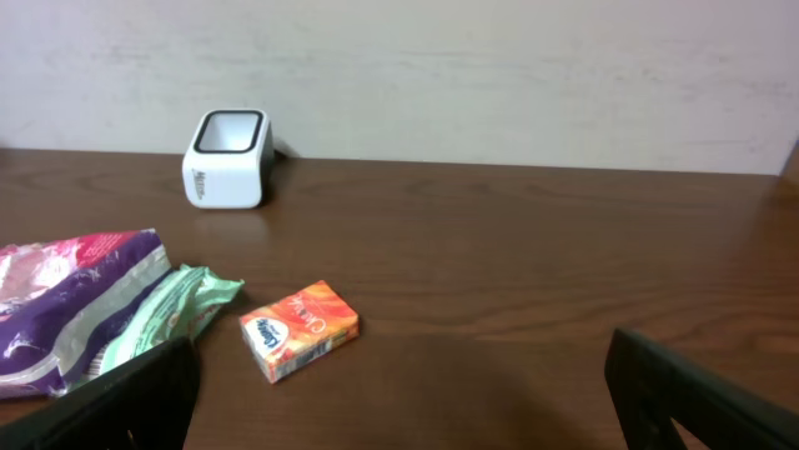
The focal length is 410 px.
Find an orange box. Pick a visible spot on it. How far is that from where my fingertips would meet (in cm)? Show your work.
Where the fingertips would meet: pixel (395, 372), depth ≈ 9.5 cm
Orange box: pixel (295, 329), depth ≈ 28.5 cm
Ahead = object depth − fingertip depth = 28.5 − 9.5 = 19.0 cm
Right of the fingertips ≈ -7.1 cm
Down from the fingertips ≈ 4.0 cm
Straight-line distance = √(ahead² + right² + down²) = √(19.0² + (-7.1)² + 4.0²) = 20.7 cm
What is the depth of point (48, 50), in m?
0.555
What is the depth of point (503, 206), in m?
0.502
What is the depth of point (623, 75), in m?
0.542
